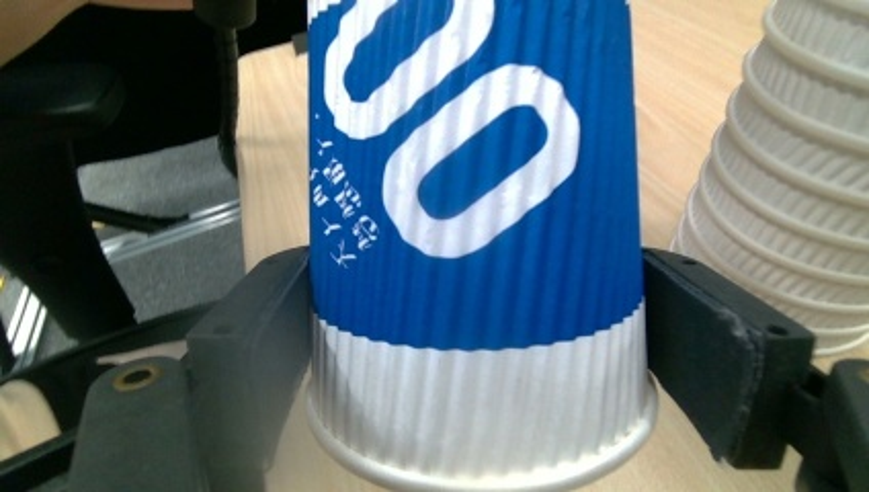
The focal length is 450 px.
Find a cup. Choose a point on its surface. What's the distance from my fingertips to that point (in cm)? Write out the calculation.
Where the fingertips would meet: pixel (469, 271), depth ≈ 11.2 cm
Cup: pixel (480, 392), depth ≈ 6.1 cm
Ahead = object depth − fingertip depth = 6.1 − 11.2 = -5.1 cm
Right of the fingertips ≈ -0.2 cm
Down from the fingertips ≈ 1.4 cm
Straight-line distance = √(ahead² + right² + down²) = √((-5.1)² + (-0.2)² + 1.4²) = 5.3 cm
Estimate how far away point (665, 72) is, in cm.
31.9
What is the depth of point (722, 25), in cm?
35.8
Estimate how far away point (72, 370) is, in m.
0.291
